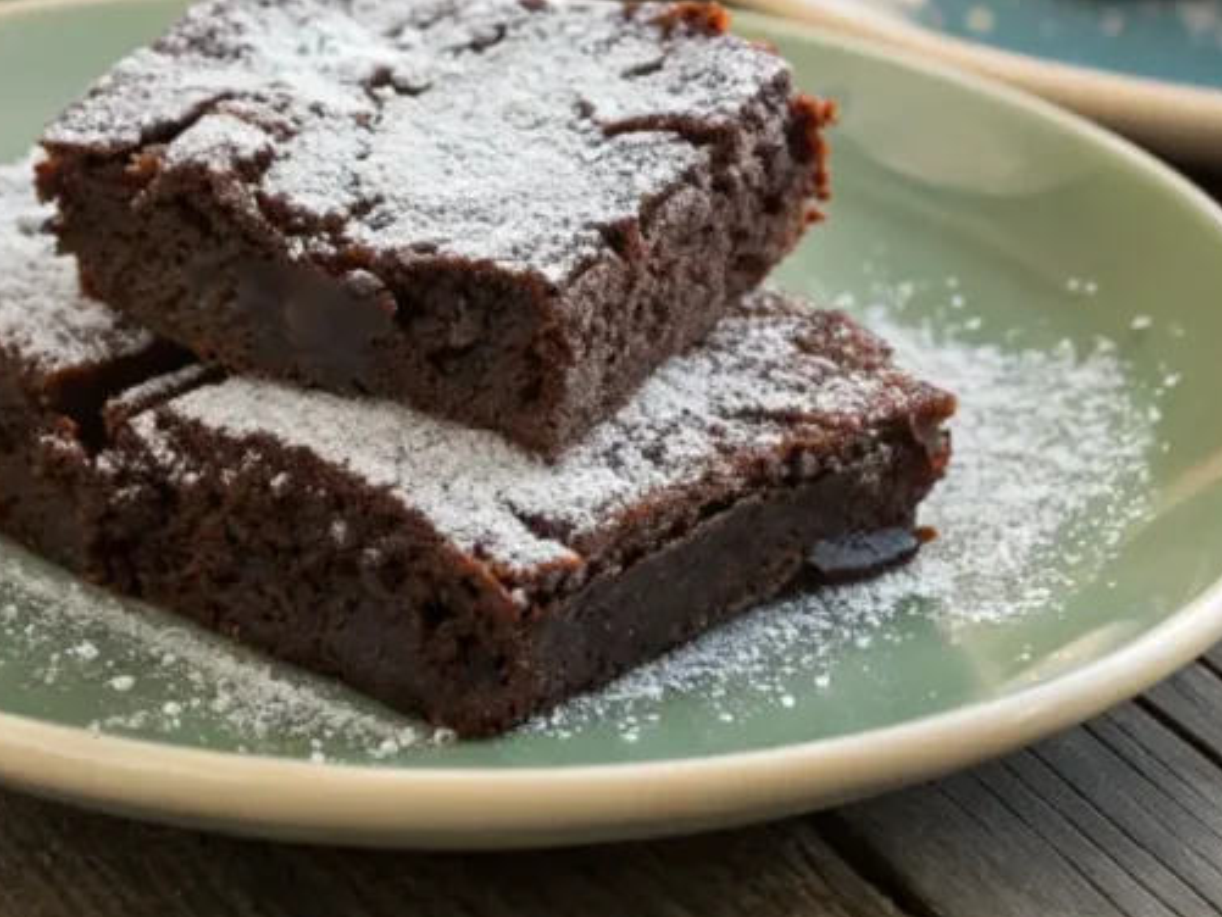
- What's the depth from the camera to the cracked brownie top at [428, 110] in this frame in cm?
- 44 cm
